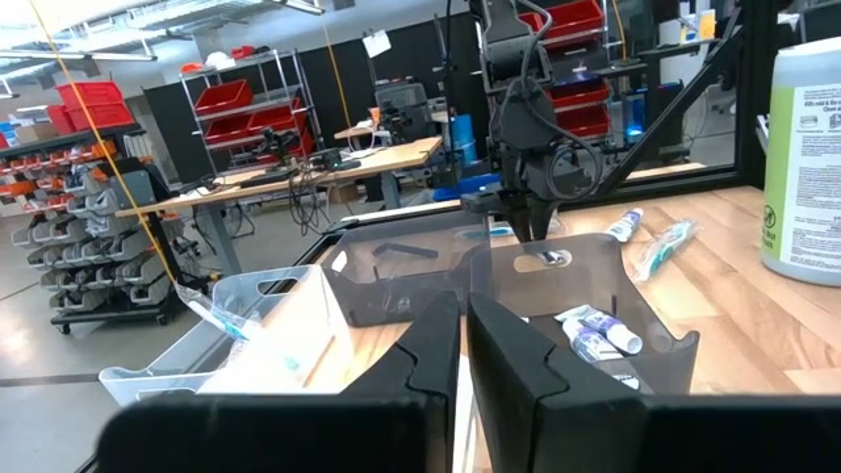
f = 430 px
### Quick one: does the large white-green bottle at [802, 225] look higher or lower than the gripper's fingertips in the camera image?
higher

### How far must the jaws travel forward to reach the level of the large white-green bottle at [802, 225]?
27.6 cm

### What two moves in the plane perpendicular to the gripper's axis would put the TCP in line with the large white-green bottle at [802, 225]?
right: 33.9 cm and down: 6.5 cm

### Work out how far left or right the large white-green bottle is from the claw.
right: 33.9 cm

